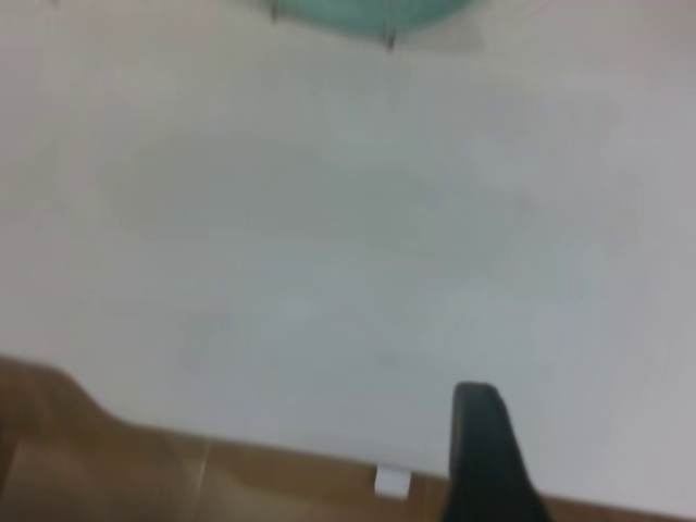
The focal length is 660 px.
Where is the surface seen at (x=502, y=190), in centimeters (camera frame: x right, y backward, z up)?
(10.9, -45.2, 5.2)

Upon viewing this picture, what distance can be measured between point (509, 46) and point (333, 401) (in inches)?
11.33

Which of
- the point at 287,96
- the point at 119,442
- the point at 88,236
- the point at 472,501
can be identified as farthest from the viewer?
the point at 287,96

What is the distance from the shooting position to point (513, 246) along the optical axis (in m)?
0.440

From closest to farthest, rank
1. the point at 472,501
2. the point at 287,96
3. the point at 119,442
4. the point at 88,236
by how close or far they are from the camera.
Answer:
the point at 472,501, the point at 119,442, the point at 88,236, the point at 287,96

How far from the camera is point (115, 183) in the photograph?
1.419 feet

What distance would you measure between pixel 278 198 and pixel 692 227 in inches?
11.05

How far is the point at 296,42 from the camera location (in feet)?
1.556

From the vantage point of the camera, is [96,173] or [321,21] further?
[321,21]

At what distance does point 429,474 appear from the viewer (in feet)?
1.284

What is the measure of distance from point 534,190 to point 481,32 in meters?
0.129

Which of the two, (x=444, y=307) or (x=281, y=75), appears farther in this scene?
(x=281, y=75)

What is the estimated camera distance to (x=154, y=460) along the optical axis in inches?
15.04

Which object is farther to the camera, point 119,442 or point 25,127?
point 25,127

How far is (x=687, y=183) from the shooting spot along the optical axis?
1.523 ft

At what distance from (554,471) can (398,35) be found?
314 millimetres

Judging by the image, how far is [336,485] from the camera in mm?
385

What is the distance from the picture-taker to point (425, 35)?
1.588 feet

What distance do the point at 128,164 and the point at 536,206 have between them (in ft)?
0.897

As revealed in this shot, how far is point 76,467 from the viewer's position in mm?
378

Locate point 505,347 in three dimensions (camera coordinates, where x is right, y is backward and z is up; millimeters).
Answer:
(103, -418, -51)

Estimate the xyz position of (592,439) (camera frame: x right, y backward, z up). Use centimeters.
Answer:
(15.2, -40.5, -10.5)

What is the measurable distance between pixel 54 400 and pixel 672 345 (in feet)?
1.251
